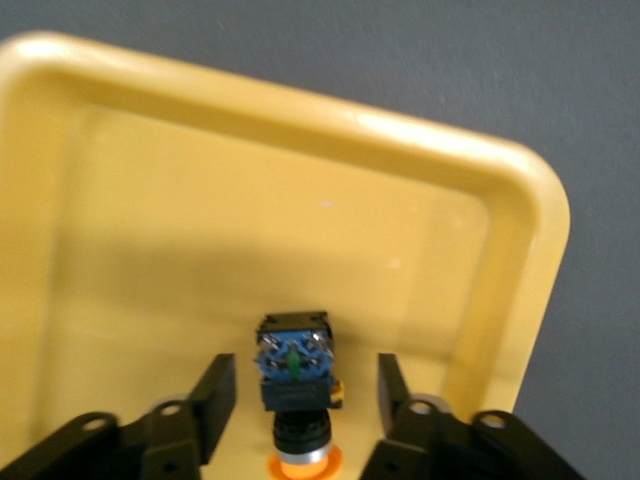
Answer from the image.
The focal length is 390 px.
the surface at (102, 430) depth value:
103 millimeters
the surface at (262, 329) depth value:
182 millimeters
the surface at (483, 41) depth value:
184 millimeters
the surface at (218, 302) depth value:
203 millimeters
